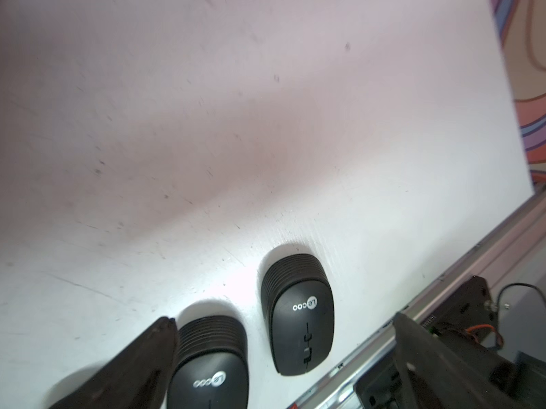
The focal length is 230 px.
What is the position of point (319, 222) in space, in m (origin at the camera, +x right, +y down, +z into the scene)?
(0.044, 0.016, 0.212)

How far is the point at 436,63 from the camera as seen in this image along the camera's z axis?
240 mm

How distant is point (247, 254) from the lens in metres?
0.196

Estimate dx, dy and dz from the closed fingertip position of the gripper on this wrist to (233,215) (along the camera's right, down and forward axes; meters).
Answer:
(-0.036, -0.041, 0.095)

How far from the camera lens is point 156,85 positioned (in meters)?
0.169

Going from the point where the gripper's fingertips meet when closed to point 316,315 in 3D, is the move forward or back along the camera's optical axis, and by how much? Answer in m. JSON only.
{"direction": "forward", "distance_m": 0.095}

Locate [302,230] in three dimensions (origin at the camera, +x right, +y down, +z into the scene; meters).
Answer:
(0.028, 0.022, 0.208)

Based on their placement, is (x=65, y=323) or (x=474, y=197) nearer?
(x=65, y=323)

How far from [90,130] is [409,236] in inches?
11.59

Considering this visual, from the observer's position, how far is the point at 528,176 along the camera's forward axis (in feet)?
0.962

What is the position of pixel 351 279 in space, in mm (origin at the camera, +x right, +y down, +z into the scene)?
(78, 70, 225)

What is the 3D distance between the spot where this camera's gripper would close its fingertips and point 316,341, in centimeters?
12.2

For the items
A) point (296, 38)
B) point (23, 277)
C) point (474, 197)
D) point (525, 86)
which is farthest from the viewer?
point (525, 86)

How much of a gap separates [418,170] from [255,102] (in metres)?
0.184

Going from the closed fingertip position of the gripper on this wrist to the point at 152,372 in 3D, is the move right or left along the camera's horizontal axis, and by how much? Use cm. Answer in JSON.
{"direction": "left", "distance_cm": 4.8}

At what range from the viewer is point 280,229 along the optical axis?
0.202 metres

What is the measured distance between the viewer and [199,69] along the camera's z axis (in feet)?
0.579

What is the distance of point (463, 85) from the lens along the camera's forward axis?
0.253 metres

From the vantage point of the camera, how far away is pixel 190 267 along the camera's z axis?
184 millimetres

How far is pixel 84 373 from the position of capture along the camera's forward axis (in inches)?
6.63

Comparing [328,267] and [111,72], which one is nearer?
[111,72]

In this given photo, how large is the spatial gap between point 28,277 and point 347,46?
29.9cm

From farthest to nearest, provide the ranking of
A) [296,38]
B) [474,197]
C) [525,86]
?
[525,86], [474,197], [296,38]

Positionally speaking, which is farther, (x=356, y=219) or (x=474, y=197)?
(x=474, y=197)

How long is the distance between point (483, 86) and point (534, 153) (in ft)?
0.556

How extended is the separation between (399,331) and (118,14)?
24.2 cm

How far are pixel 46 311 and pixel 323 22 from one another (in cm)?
29.9
